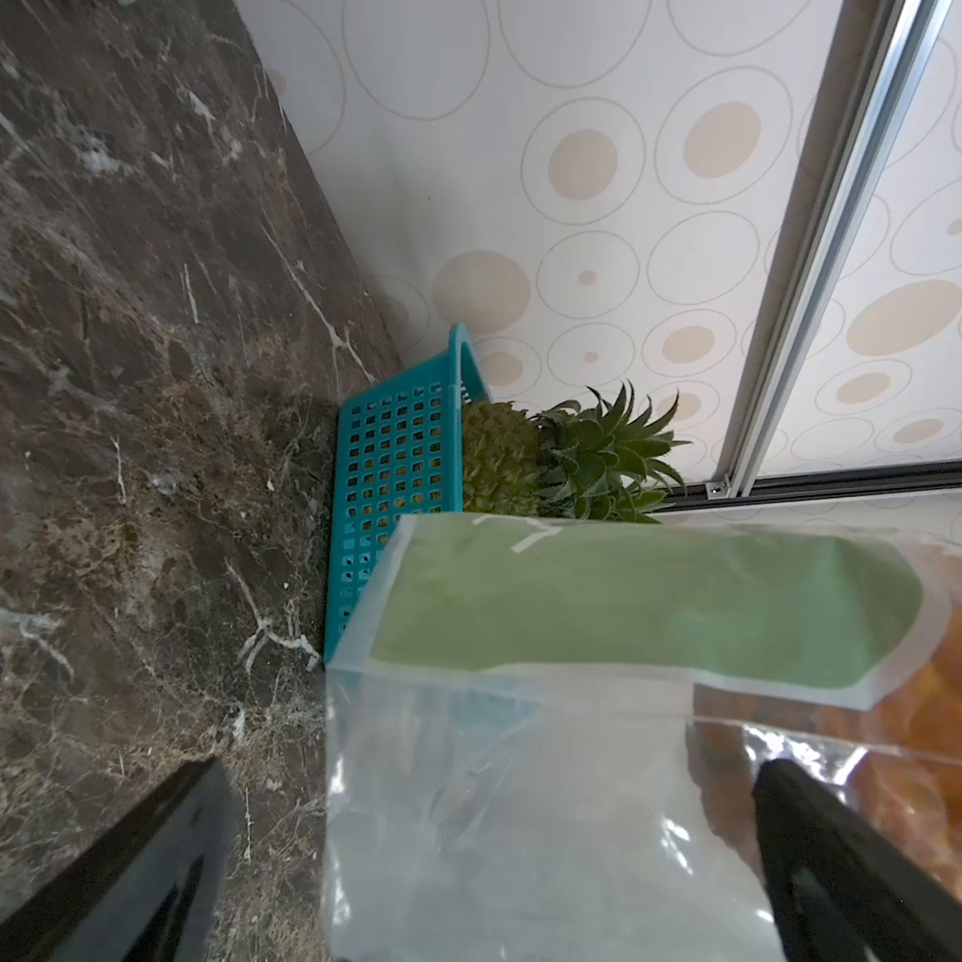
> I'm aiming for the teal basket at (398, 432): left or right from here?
left
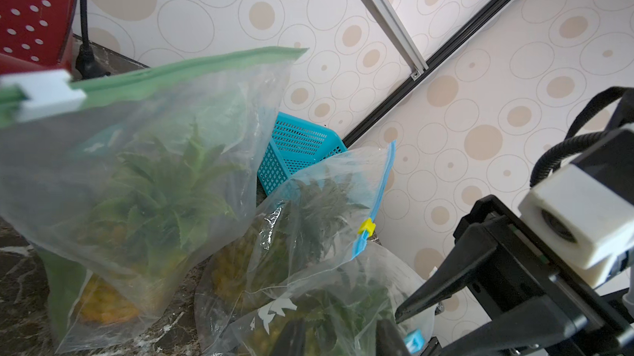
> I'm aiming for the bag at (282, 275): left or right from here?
left
